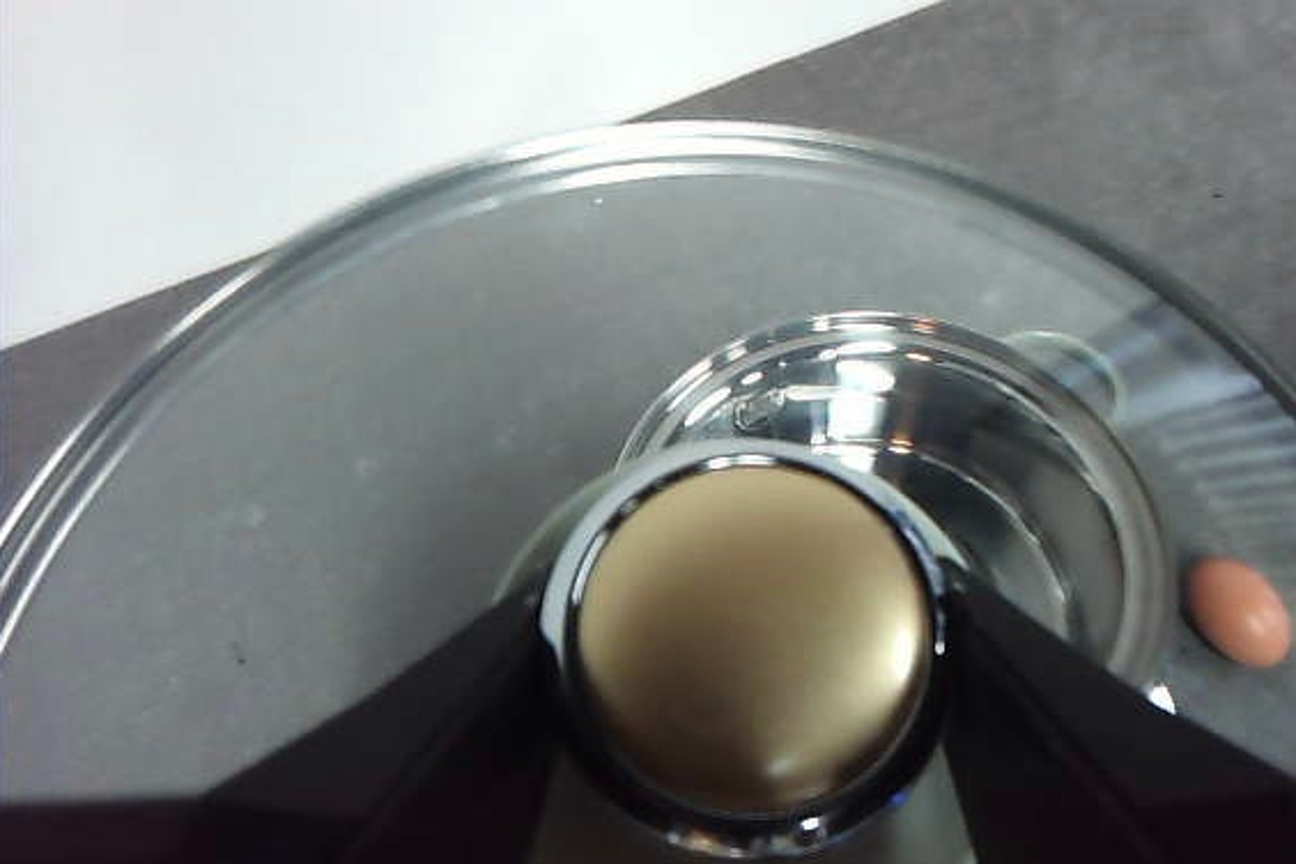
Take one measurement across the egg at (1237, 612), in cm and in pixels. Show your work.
True span ~ 4.2 cm
Edge pixels: (1209, 641), (1269, 581)
Apparent span = sqrt((1269 - 1209)**2 + (641 - 581)**2) = 85 px
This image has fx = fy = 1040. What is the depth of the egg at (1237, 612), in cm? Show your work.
Depth = focal length * true span / apparent span = 1040 * 4.2 / 85 = 51.4 cm
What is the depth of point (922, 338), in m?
0.498
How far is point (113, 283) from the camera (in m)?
0.678
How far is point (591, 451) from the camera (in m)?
0.626
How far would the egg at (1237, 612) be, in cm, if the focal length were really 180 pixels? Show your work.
Depth = focal length * true span / apparent span = 180 * 4.2 / 85 = 8.9 cm
